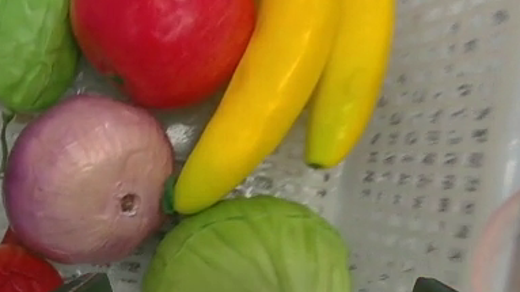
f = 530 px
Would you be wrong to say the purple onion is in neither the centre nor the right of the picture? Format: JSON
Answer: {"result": "no"}
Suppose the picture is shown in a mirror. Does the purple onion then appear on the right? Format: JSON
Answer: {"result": "yes"}
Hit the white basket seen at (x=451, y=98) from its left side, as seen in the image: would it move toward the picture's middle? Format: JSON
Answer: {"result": "no"}
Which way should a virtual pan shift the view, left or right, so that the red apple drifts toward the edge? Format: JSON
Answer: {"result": "right"}
